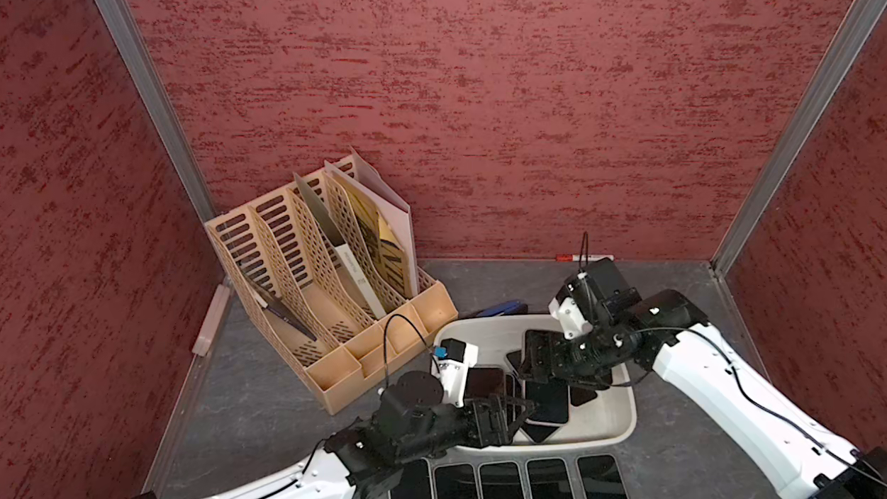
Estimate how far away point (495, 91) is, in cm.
93.7
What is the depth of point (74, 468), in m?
0.76
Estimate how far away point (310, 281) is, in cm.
116.2
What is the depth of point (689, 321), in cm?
54.4
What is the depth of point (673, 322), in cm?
54.2
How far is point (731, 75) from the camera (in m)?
0.92
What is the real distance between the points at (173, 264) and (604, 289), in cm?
85.6
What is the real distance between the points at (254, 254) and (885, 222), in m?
1.09
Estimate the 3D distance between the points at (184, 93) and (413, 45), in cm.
44.0
